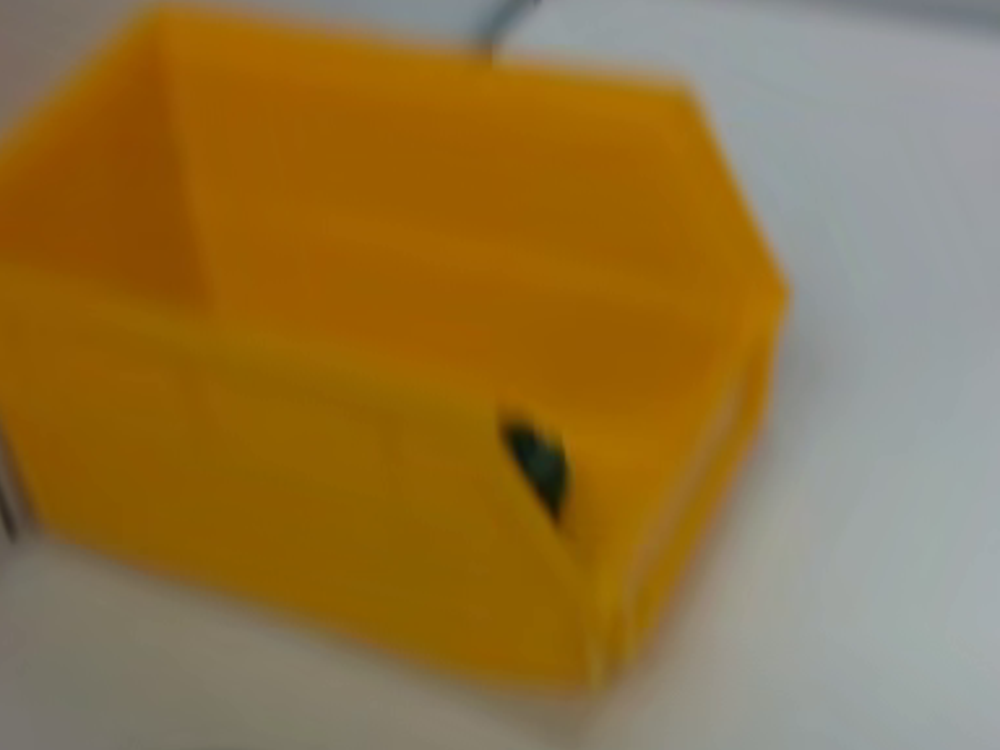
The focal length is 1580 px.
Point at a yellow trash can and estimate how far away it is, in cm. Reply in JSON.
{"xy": [363, 337], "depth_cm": 55.4}
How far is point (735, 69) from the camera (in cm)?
68.0
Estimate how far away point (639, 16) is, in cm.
72.3
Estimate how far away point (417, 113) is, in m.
0.486
